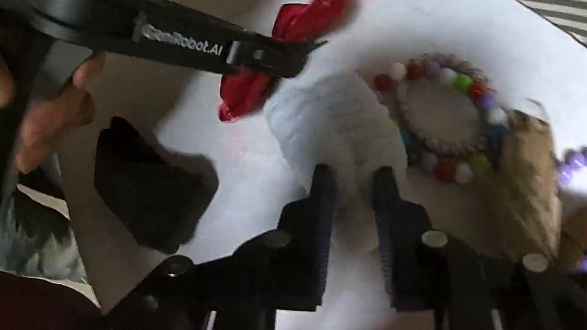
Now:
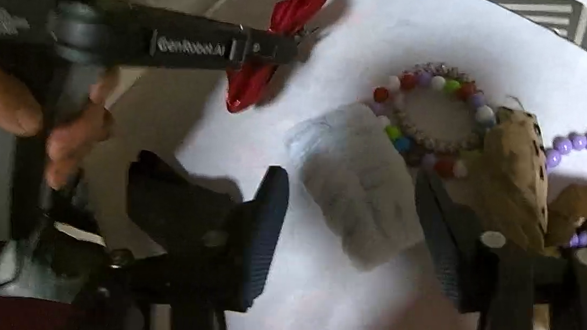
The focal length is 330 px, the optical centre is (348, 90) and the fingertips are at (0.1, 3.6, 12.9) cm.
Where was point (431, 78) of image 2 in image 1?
[440, 70]
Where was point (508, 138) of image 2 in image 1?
[524, 147]
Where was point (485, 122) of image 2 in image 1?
[495, 125]
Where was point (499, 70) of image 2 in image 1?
[514, 70]
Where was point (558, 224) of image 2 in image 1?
[569, 249]
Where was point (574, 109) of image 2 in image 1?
out of view
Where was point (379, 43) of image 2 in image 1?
[386, 27]
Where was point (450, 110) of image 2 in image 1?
[458, 108]
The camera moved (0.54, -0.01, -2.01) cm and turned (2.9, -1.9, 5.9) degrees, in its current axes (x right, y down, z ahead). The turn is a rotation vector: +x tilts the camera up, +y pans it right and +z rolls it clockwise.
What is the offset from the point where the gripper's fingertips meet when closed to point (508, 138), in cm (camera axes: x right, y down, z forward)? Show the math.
In image 1: (524, 147)
Lens distortion: too large to triangulate
Estimated depth ≈ 12.5 cm
Right of the camera ≈ 6.6 cm
Down from the camera ≈ 2.0 cm
From the fingertips = (right, down, depth) - fingertips = (6.6, 2.0, 12.5) - (0.1, 3.6, 12.9) = (6.5, -1.6, -0.4) cm
Between the fingers? no
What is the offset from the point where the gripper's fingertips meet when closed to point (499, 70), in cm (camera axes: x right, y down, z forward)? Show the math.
In image 1: (514, 70)
Lens distortion: too large to triangulate
Estimated depth ≈ 18.7 cm
Right of the camera ≈ 9.2 cm
Down from the camera ≈ -1.3 cm
From the fingertips = (right, down, depth) - fingertips = (9.2, -1.3, 18.7) - (0.1, 3.6, 12.9) = (9.1, -4.9, 5.8) cm
Between the fingers? no
